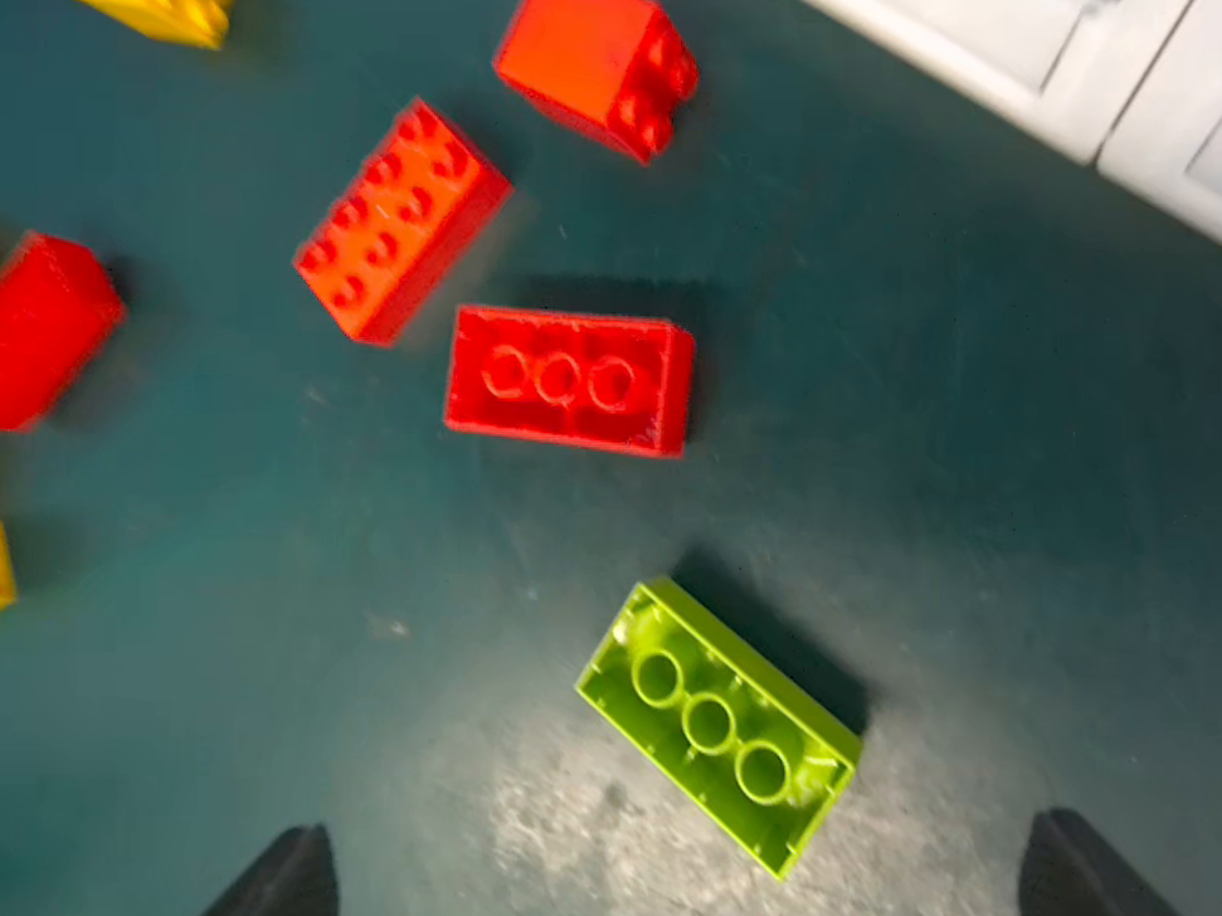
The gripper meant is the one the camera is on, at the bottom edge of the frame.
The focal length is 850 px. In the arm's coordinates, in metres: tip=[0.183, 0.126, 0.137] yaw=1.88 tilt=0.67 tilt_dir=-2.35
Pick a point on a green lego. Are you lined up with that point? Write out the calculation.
Green lego: pixel (736, 735)
Where the gripper would land if lowered vertically: (813, 652)
Gap right in the image ≈ -0.016 m
Gap up in the image ≈ -0.016 m
Image right, in the arm's axes = (cos(yaw), sin(yaw)) = (cos(1.88), sin(1.88)) = (-0.304, 0.953)
Image up, in the arm's axes = (-sin(yaw), cos(yaw)) = (-0.953, -0.304)
Move = gap right × image right + gap up × image up = -0.016 × (-0.304, 0.953) + (-0.016) × (-0.953, -0.304) = (0.020, -0.010) m
Target = tip + move = (0.183, 0.126) + (0.020, -0.010) = (0.203, 0.116) m
Distance to move = √(0.020² + (-0.010)²) = 0.022 m
Lined up (within 0.02 m)? 0.022 ≥ 0.02, so no
